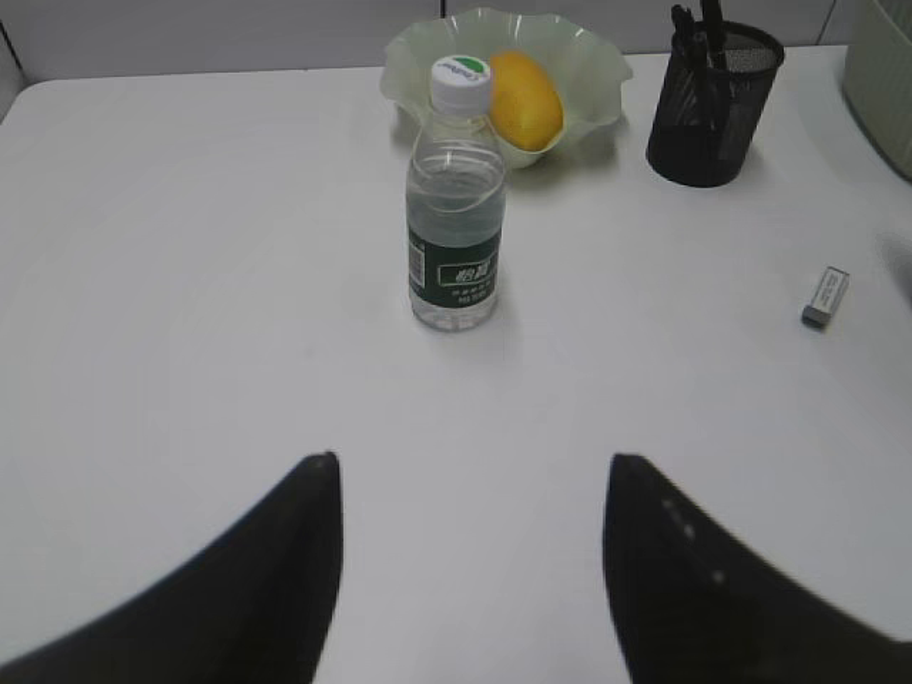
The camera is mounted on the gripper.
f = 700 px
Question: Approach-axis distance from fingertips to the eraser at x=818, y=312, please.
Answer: ~33.8 centimeters.

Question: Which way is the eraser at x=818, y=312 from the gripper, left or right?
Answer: Right.

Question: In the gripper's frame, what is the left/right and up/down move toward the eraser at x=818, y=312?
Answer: 23.4 centimeters to the right; 8.9 centimeters down.

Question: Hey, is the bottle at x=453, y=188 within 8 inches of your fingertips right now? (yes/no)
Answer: No.

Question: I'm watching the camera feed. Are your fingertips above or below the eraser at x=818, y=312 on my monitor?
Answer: Below.

